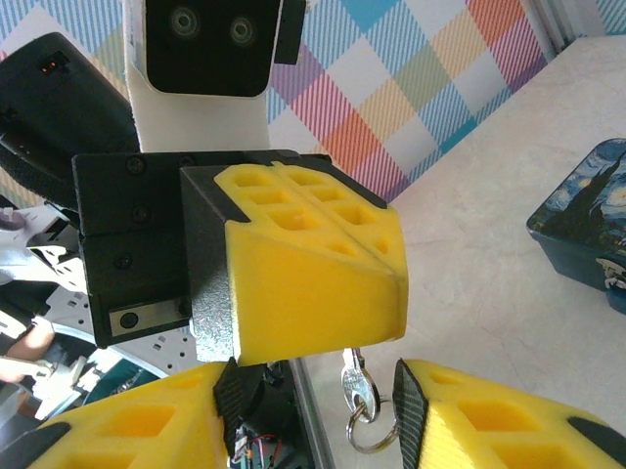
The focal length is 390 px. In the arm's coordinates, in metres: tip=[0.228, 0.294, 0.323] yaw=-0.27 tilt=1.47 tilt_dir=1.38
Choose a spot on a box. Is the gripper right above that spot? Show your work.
Box: pixel (579, 225)
Where the gripper would land: (314, 380)
Gap right in the picture ≈ 0.127 m
Gap up in the picture ≈ 0.234 m
Picture right, in the arm's axes = (cos(yaw), sin(yaw)) = (cos(-0.27), sin(-0.27)) = (0.964, -0.267)
Picture up, in the arm's axes = (-sin(yaw), cos(yaw)) = (0.267, 0.964)
Move = gap right · picture right + gap up · picture up = 0.127 · (0.964, -0.267) + 0.234 · (0.267, 0.964) = (0.185, 0.192) m
New position = tip + move = (0.228, 0.294) + (0.185, 0.192) = (0.413, 0.486) m
Distance to move = √(0.185² + 0.192²) = 0.267 m
Lined up (within 0.02 m)? 0.267 ≥ 0.02, so no
